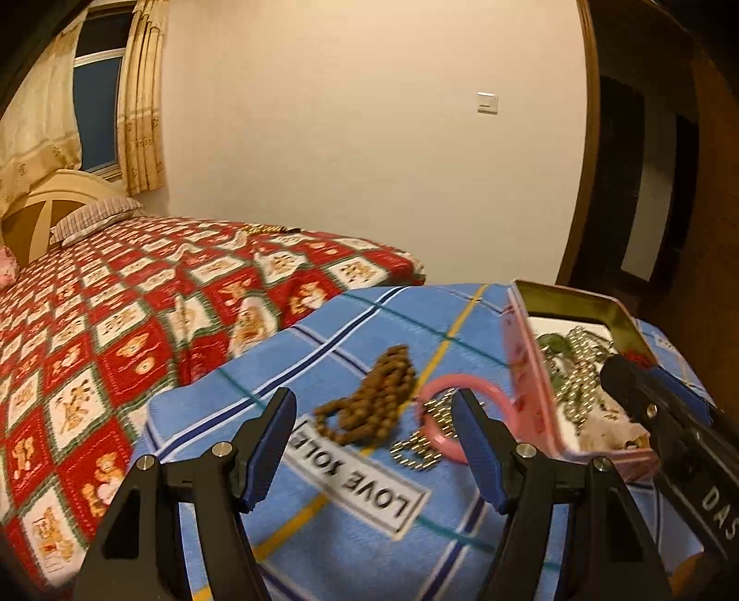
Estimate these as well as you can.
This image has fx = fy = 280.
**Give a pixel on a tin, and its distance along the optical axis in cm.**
(x=578, y=370), 18.8 cm

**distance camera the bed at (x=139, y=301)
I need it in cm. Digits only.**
30.1

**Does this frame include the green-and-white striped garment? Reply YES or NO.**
NO

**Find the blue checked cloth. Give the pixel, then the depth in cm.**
(x=370, y=509), 13.4 cm

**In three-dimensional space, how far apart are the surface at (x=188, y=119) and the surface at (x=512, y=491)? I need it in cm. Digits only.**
254.6

